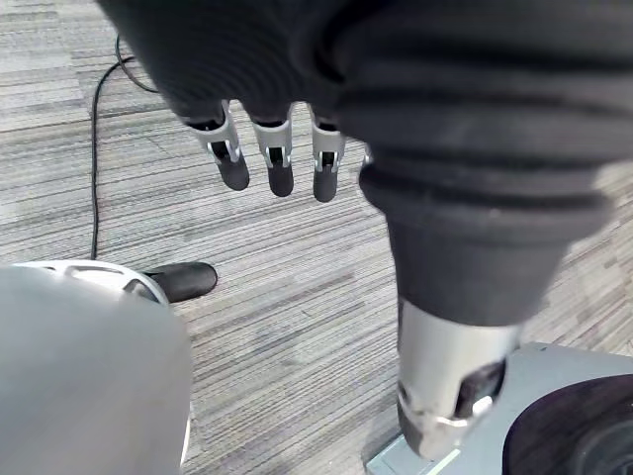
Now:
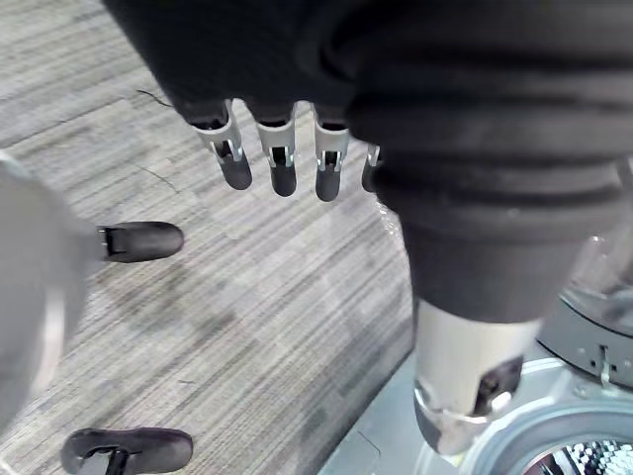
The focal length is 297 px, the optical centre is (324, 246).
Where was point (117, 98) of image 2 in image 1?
hidden
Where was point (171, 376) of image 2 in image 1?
[299, 305]
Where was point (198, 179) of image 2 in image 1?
[355, 161]
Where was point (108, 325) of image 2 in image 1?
[269, 247]
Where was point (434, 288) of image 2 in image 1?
on the gripper
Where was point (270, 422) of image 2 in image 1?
[359, 377]
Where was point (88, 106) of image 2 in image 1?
hidden
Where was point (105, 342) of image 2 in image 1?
[263, 259]
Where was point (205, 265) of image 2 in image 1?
[343, 227]
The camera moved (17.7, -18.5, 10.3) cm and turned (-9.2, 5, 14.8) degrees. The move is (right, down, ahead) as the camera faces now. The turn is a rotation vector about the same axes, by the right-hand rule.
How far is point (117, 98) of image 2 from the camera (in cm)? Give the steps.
Match in image 1: hidden, so can't triangulate
Depth ≈ 50.1 cm
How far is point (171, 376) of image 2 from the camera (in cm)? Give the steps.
Match in image 1: (299, 305)
Lens distortion: small
Without the rotation = (299, 305) rotated by (9.2, -5, -14.8) degrees = (283, 265)
Parallax in x = 283 - 171 = 112 px
Pixels from centre = 283 - 324 = -41 px
Depth = (focal length × move right - pixels from centre × move ahead) / parallax = (297 × 17.7 - (-41) × 10.3) / 112 = (5256.9 - (-422.3)) / 112 = 5679.2 / 112 = 50.7 cm
